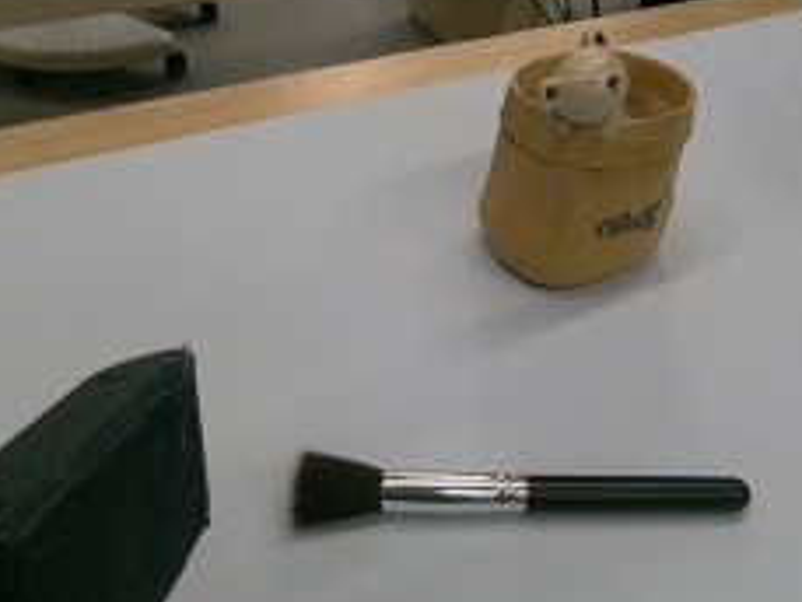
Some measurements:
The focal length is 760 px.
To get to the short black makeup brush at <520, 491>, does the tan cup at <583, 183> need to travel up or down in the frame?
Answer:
down
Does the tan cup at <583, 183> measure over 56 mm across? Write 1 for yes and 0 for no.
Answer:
1
